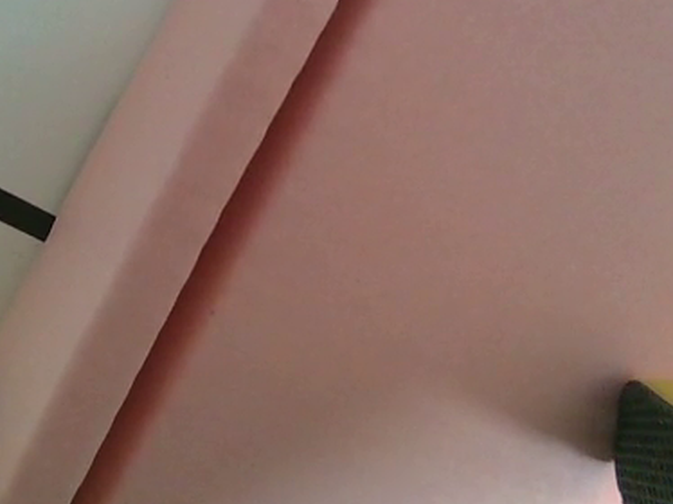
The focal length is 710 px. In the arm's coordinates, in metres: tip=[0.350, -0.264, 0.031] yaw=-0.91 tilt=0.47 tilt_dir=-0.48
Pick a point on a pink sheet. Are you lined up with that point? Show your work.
Pink sheet: at (560, 164)
Spot straight below the gripper: (302, 409)
Gap right in the image ≈ 0.028 m
Gap up in the image ≈ 0.034 m
Image right, in the arm's axes = (cos(yaw), sin(yaw)) = (cos(-0.91), sin(-0.91)) = (0.614, -0.790)
Image up, in the arm's axes = (-sin(yaw), cos(yaw)) = (0.790, 0.614)
Move = gap right × image right + gap up × image up = 0.028 × (0.614, -0.790) + 0.034 × (0.790, 0.614) = (0.044, -0.001) m
Target = tip + move = (0.350, -0.264) + (0.044, -0.001) = (0.394, -0.265) m
Length of the move = √(0.044² + (-0.001)²) = 0.044 m
Lined up (within 0.02 m)? 0.044 ≥ 0.02, so no
